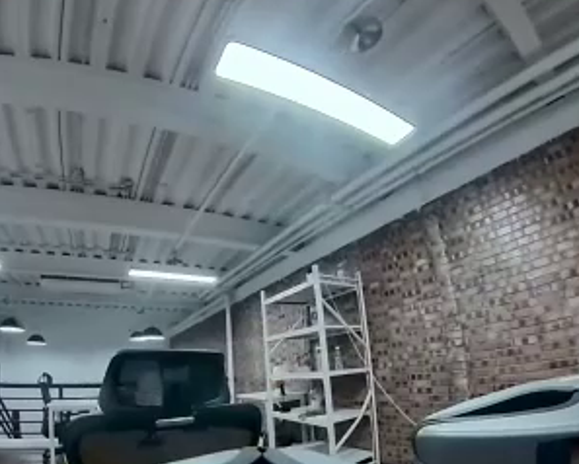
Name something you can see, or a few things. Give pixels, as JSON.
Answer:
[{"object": "chair", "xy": [158, 398]}]

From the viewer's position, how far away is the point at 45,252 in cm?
387.9

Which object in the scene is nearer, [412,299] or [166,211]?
[412,299]

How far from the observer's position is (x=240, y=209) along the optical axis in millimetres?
3739

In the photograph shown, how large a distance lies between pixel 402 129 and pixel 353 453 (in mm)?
2804

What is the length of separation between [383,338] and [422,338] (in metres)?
0.435

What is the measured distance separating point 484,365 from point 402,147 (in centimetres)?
181.0

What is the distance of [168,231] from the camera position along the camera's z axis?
3.261 m

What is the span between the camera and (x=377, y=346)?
9.000 feet

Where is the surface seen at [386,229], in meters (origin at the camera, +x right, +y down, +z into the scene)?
(0.992, -0.050, 3.003)

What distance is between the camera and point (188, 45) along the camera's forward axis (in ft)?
5.697

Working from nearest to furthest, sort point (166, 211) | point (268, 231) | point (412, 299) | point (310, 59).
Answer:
point (310, 59) < point (412, 299) < point (166, 211) < point (268, 231)

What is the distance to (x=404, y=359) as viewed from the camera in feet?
8.040

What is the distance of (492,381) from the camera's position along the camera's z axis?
1.790 m

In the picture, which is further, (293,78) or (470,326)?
(470,326)

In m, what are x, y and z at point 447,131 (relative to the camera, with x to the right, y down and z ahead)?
(1.179, -0.793, 2.147)

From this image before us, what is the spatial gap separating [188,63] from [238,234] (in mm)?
2284

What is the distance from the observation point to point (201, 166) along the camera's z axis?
289.2 cm
